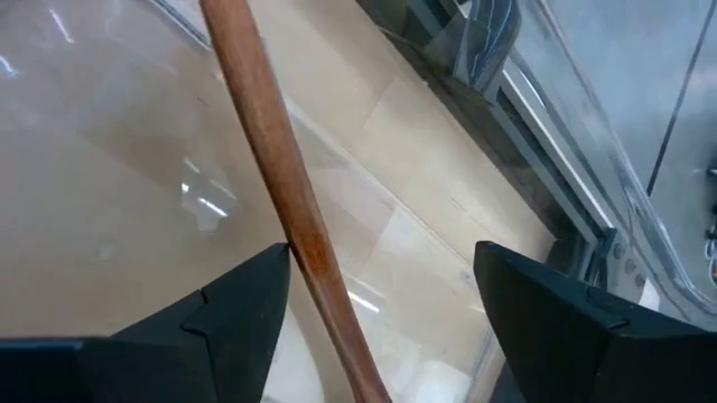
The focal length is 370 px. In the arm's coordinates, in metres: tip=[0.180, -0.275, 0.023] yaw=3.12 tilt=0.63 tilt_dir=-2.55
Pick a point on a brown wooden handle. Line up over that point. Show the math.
Brown wooden handle: at (260, 106)
Going straight down, the gripper lands at: (338, 247)
Gap right in the picture ≈ -0.038 m
Gap up in the picture ≈ 0.043 m
Picture right, in the arm's axes = (cos(yaw), sin(yaw)) = (cos(3.12), sin(3.12)) = (-1.000, 0.022)
Picture up, in the arm's axes = (-sin(yaw), cos(yaw)) = (-0.022, -1.000)
Move = gap right · picture right + gap up · picture up = -0.038 · (-1.000, 0.022) + 0.043 · (-0.022, -1.000) = (0.037, -0.044) m
Goal = tip + move = (0.180, -0.275) + (0.037, -0.044) = (0.217, -0.319) m
Distance to move = √(0.037² + (-0.044)²) = 0.057 m
Lined up before moving (within 0.02 m)? 0.057 ≥ 0.02, so no
